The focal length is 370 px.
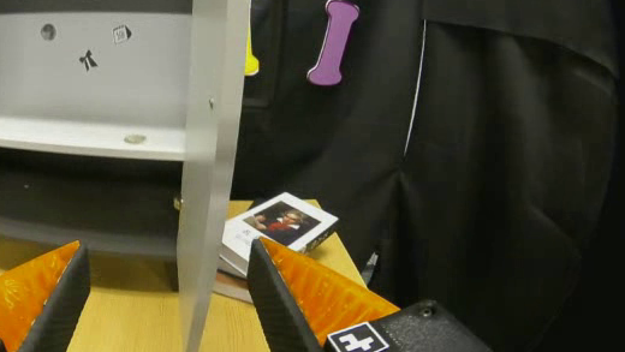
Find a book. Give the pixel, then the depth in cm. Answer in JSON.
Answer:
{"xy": [278, 224], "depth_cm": 72.6}

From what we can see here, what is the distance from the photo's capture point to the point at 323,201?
1.229m

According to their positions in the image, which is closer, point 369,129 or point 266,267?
point 266,267

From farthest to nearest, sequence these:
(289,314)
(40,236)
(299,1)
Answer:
(299,1)
(40,236)
(289,314)

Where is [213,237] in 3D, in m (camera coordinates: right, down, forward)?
(-0.077, 0.057, 0.285)

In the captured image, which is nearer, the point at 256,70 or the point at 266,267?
the point at 266,267

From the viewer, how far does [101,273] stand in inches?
22.71

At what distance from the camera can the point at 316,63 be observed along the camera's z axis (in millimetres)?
990

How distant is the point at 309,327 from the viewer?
4.01 inches

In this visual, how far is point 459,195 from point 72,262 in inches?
45.65

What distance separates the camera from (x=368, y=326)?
0.095m

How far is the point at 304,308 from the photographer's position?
0.113 metres

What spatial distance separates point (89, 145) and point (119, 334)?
1.156 feet

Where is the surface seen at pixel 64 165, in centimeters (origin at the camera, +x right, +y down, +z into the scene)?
(-49.4, -1.3, 61.2)

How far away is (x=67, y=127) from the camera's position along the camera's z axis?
1.441 ft

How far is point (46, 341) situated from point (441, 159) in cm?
119.5

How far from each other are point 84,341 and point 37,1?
2.293 feet

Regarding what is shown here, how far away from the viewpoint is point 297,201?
82.2 centimetres
